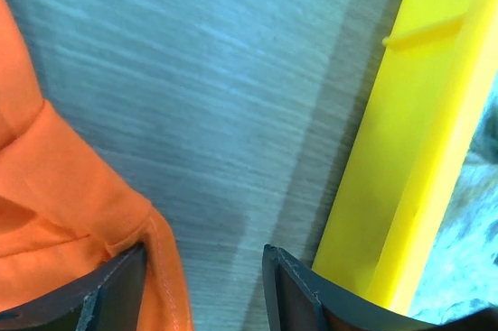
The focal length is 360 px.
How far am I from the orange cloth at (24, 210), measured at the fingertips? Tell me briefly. Estimated at 7.1 cm.
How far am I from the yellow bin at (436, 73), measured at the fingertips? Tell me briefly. Estimated at 12.2 cm.
